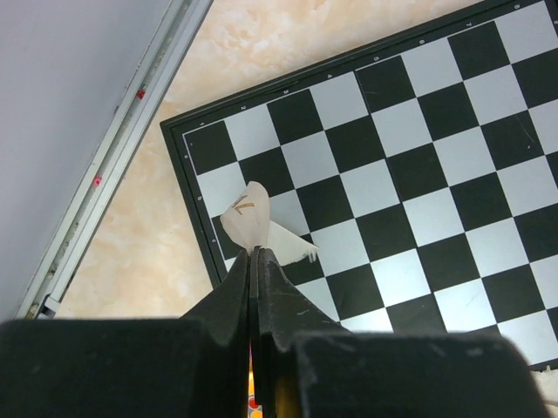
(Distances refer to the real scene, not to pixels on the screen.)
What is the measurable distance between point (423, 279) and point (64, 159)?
1.063 ft

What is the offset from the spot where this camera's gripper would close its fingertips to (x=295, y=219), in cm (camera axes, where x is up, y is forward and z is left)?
(1.1, 14.2, -2.1)

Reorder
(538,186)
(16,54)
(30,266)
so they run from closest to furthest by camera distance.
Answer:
1. (16,54)
2. (538,186)
3. (30,266)

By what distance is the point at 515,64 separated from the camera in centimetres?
28.2

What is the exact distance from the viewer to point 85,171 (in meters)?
0.374

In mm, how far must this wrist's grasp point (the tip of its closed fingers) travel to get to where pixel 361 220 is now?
156

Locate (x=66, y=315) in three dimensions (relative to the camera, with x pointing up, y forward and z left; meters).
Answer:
(-0.096, 0.324, 0.190)

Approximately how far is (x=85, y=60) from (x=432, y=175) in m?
0.289

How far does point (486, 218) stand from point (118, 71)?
337 mm

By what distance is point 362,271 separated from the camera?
0.288 meters

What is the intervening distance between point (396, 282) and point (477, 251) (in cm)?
6.3

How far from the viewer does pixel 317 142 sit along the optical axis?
291 millimetres

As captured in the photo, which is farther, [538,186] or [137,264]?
[137,264]

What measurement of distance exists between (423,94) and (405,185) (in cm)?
6.9

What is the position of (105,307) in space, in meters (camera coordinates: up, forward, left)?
(-0.087, 0.322, 0.153)

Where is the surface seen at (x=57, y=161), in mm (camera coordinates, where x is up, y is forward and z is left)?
(43, 327, 200)

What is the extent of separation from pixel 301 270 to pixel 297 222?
0.037 m

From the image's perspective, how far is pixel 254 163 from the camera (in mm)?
294

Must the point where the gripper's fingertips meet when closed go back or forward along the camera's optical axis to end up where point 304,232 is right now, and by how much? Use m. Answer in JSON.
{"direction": "forward", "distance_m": 0.142}

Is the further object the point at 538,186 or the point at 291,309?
the point at 538,186

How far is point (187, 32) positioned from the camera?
13.12 inches

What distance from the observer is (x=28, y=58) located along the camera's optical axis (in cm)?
24.7

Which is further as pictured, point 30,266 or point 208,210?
point 30,266

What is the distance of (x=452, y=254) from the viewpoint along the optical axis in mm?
284

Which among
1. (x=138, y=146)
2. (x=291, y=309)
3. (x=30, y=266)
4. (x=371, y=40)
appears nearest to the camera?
(x=291, y=309)

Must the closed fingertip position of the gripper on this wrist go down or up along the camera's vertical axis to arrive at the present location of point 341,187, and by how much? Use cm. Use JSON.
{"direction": "up", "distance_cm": 3.5}

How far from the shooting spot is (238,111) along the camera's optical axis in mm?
295
